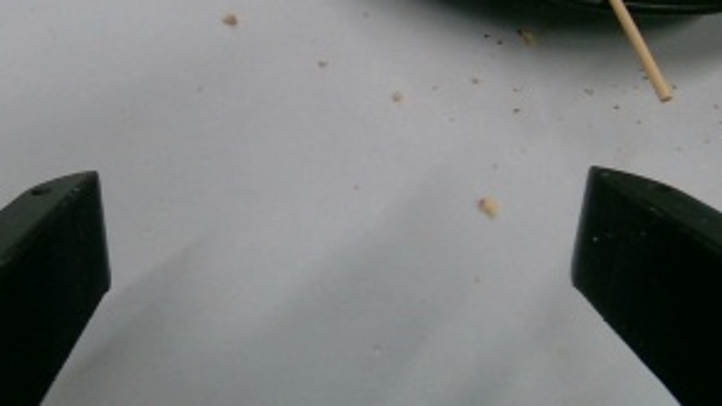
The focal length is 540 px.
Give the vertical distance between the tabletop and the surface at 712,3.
around 2.3 centimeters
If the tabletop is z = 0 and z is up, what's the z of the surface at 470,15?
around 0.0 centimeters
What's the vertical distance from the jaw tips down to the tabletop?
around 1.9 centimeters
